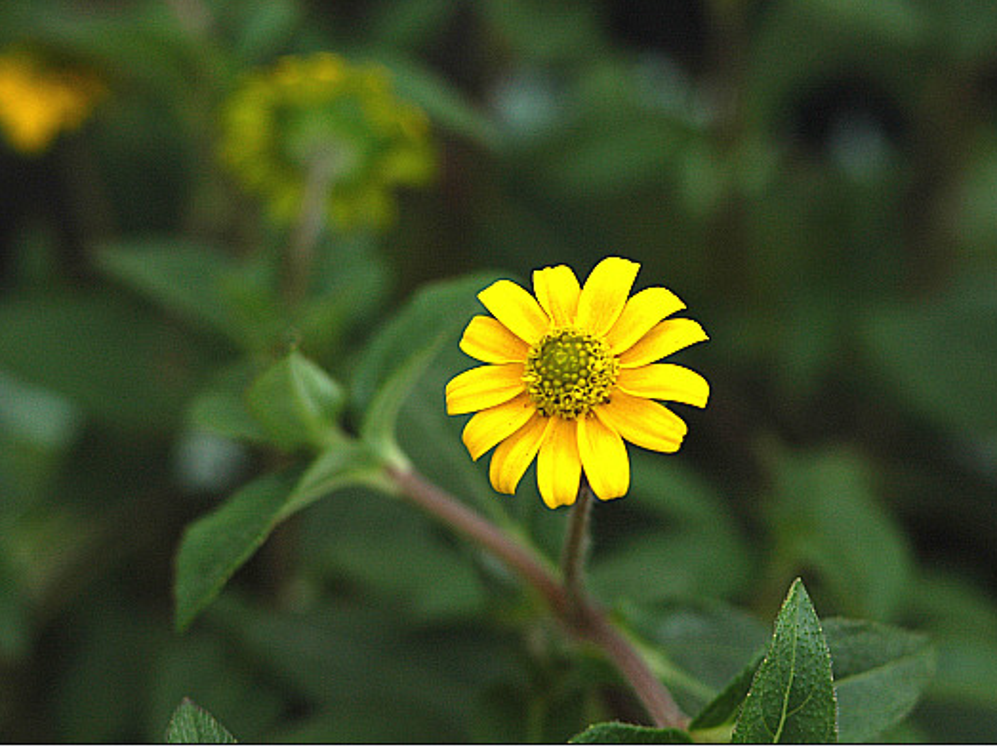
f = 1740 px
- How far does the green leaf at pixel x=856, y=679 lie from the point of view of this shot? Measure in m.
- 0.131 m
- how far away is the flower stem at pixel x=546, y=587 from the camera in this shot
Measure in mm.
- 142 mm
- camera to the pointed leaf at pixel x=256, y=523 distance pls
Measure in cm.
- 13.1 cm
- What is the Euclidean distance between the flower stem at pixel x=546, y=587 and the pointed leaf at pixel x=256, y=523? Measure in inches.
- 1.0 in
